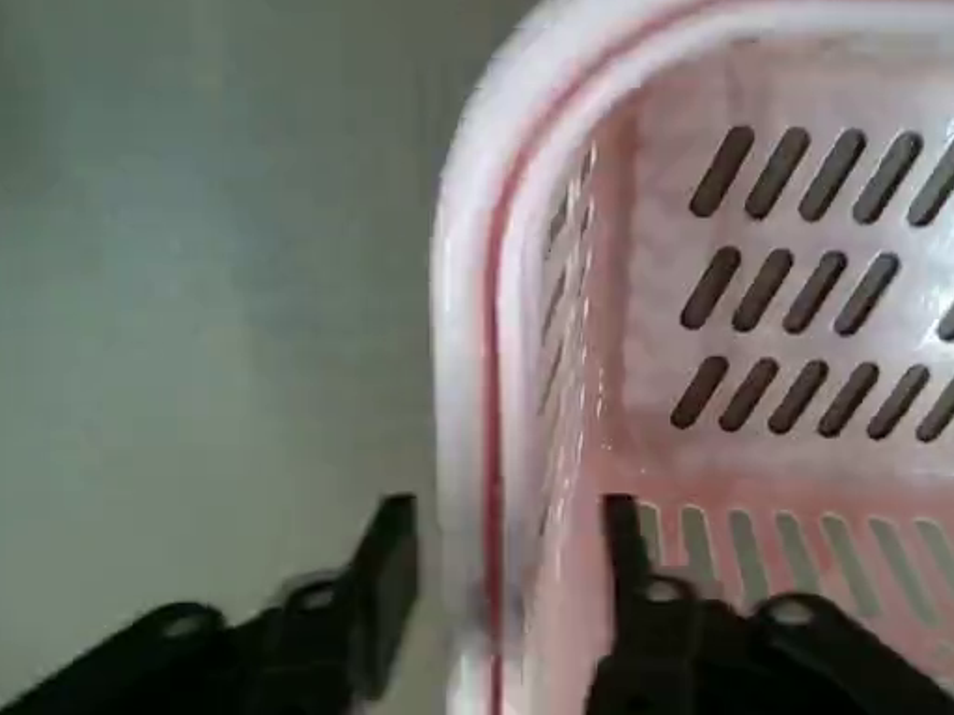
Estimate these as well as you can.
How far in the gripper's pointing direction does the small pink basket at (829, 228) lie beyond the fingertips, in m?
The small pink basket at (829, 228): 0.096 m.

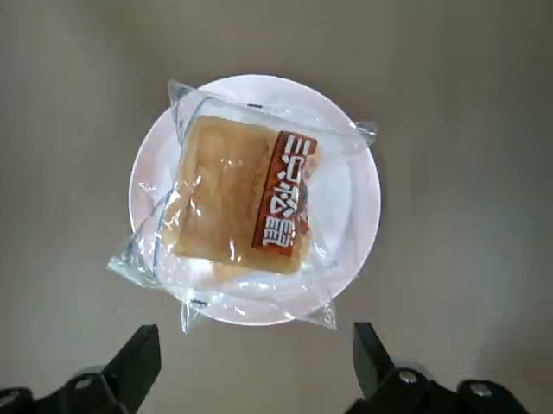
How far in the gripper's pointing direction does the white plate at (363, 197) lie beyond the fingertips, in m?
The white plate: 0.100 m.

